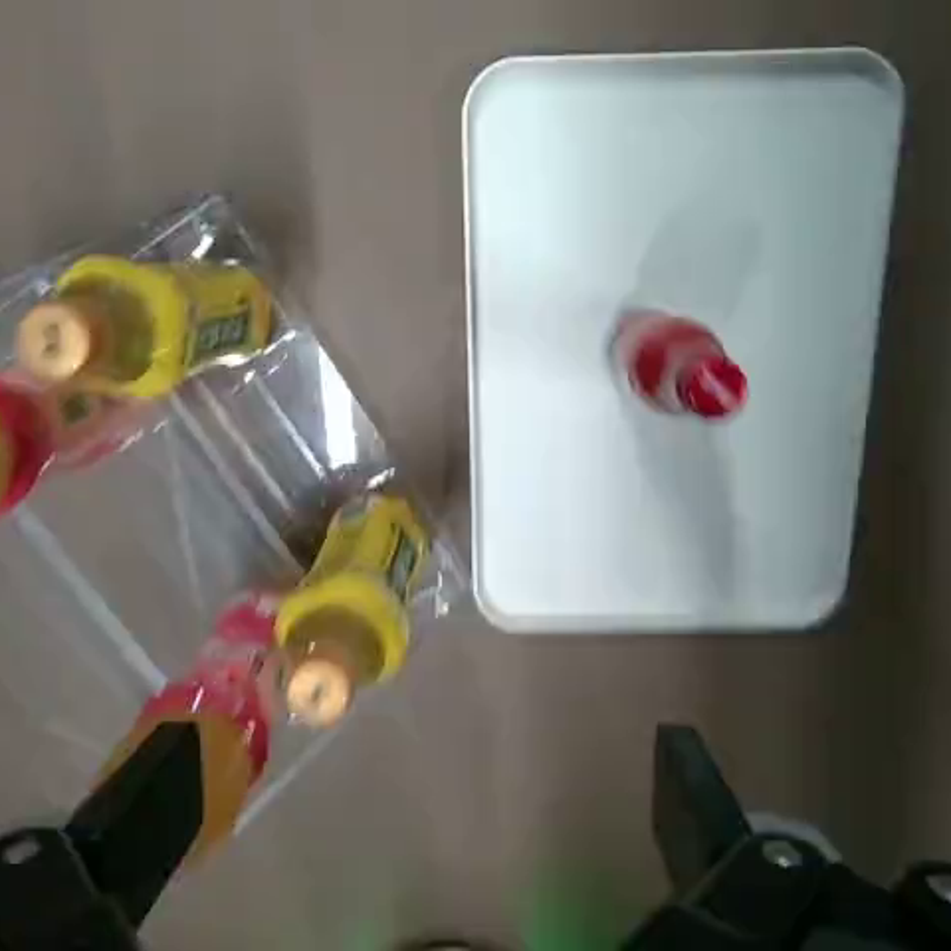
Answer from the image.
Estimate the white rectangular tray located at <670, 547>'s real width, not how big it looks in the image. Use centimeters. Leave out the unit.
27.5
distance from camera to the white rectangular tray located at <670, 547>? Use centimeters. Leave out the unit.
56.0
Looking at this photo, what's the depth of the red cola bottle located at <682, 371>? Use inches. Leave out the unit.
14.4
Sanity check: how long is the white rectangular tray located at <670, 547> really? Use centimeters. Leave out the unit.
39.3
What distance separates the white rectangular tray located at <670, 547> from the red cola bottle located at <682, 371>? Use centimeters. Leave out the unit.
22.4
